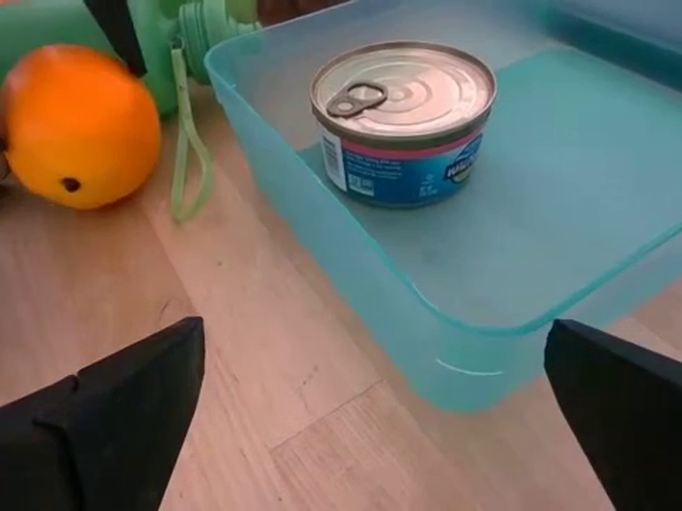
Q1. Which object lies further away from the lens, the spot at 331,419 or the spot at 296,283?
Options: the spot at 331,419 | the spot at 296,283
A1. the spot at 296,283

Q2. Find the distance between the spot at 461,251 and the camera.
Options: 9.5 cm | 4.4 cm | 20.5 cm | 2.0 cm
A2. 20.5 cm

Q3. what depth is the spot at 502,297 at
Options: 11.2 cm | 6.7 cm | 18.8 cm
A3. 18.8 cm

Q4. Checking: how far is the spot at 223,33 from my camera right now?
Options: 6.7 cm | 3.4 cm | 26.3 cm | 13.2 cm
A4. 26.3 cm

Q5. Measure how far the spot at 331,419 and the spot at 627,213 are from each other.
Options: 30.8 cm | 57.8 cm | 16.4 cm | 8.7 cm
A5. 16.4 cm

